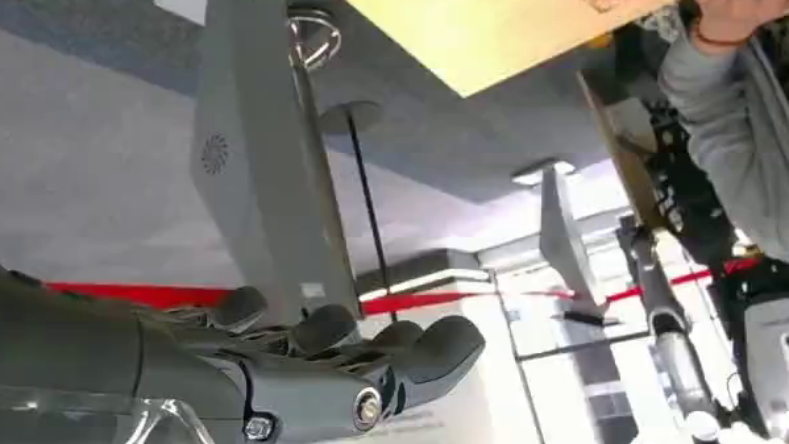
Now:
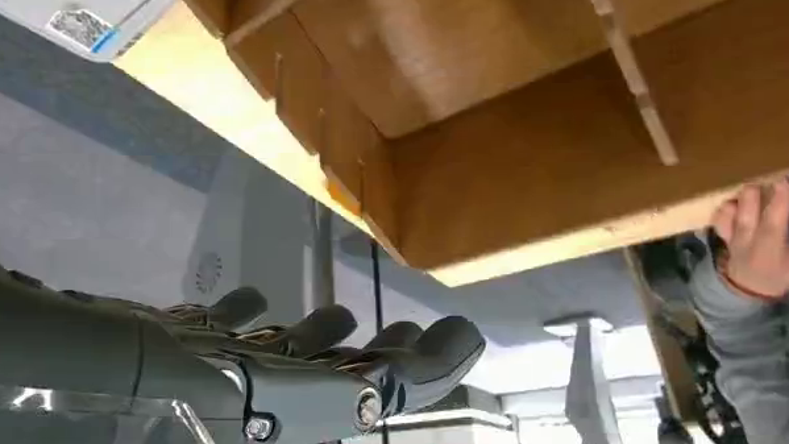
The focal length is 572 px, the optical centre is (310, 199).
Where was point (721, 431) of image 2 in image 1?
[682, 227]
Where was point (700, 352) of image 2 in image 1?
[660, 164]
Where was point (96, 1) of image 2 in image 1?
out of view
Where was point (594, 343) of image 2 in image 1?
[560, 186]
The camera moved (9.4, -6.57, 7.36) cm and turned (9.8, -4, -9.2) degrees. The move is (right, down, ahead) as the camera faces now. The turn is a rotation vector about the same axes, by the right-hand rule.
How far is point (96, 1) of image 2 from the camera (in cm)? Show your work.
Match in image 1: out of view, so can't triangulate
Depth by eye ≈ 23.9 cm
